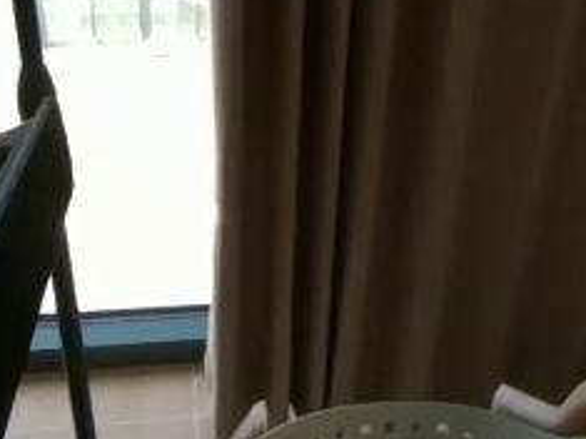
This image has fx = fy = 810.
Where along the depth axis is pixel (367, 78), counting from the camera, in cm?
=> Approx. 101.2 cm.
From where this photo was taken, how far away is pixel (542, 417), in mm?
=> Approx. 1430 mm.
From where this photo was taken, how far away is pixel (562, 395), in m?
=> Approx. 1.436 m.
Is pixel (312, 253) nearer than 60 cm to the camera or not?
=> No.
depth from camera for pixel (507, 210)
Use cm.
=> Approx. 119.5 cm.
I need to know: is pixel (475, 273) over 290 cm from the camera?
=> No.
